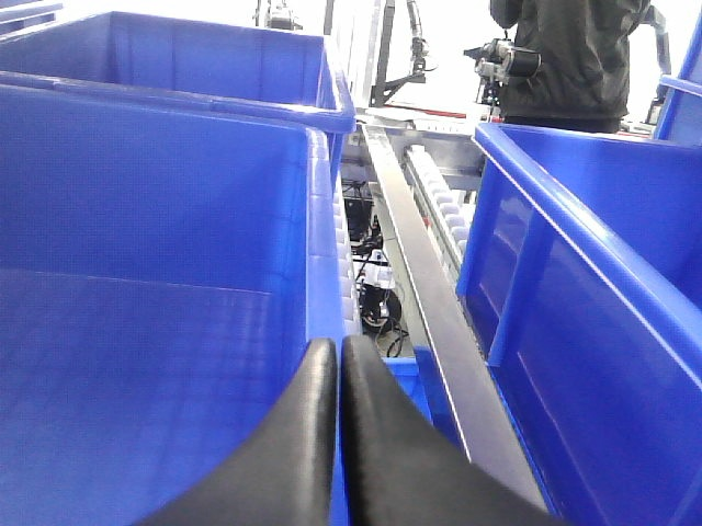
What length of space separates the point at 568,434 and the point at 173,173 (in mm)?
332

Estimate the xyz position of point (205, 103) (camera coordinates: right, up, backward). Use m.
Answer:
(-0.102, 0.106, -0.421)

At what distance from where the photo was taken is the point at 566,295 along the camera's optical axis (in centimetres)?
34.3

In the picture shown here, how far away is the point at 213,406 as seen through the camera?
1.177 ft

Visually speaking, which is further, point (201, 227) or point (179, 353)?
point (201, 227)

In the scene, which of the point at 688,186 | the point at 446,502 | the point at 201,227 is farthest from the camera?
the point at 688,186

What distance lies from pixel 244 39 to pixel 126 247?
474 millimetres

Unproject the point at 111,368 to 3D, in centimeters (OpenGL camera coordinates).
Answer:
(-15.7, -8.9, -37.8)

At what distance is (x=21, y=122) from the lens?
399 mm

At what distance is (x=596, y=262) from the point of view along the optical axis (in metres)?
0.273

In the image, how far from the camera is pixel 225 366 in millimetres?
393

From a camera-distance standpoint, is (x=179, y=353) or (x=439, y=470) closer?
(x=439, y=470)

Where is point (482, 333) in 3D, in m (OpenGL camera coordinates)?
(0.126, -0.082, -0.473)

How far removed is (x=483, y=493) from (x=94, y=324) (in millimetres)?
409

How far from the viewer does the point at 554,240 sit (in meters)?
0.356

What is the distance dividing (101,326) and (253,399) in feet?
0.457

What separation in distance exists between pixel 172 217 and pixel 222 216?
0.040 m

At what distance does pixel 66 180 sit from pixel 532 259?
355mm

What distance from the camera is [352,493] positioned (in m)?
0.083

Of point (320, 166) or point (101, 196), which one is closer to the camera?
point (320, 166)

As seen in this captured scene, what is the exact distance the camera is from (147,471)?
0.308m

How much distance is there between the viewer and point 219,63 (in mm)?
823

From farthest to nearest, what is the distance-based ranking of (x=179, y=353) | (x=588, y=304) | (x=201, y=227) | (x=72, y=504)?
1. (x=201, y=227)
2. (x=179, y=353)
3. (x=588, y=304)
4. (x=72, y=504)
